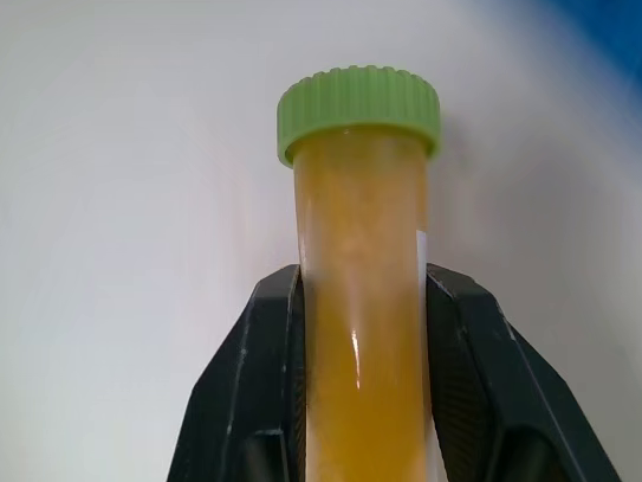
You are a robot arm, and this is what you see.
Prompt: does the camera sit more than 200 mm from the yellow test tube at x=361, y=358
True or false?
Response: false

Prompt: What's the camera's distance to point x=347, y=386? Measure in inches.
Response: approx. 3.1 in

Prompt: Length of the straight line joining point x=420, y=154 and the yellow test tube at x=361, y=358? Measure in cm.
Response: approx. 4.0 cm

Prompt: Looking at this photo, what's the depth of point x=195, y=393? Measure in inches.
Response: approx. 2.5 in

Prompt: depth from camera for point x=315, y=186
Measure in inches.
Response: approx. 3.4 in

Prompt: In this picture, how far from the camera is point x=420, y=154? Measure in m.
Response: approx. 0.089 m

